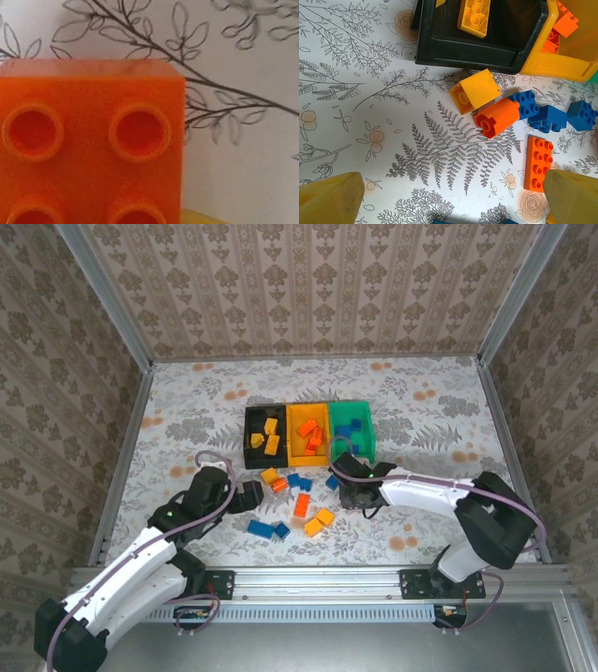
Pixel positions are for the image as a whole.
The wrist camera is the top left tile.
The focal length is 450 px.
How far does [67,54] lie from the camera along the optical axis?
10.1 centimetres

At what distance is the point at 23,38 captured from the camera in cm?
9.9

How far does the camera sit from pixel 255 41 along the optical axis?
10.4cm

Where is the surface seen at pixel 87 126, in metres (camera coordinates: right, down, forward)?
(-0.010, 0.002, 0.071)

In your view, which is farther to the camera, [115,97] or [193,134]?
[193,134]

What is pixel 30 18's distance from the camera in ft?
0.32

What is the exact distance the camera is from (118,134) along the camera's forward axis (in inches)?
2.83

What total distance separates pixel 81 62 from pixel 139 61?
1.1cm

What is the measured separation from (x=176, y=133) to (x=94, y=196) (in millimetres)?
17

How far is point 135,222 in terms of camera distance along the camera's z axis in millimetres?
79

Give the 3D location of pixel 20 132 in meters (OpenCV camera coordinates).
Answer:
(-0.021, 0.003, 0.070)

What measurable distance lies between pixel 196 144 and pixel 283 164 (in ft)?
0.07

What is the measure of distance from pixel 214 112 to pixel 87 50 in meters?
0.03

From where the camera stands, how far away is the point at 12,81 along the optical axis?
0.222 ft

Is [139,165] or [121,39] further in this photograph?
[121,39]

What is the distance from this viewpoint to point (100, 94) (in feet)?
0.23
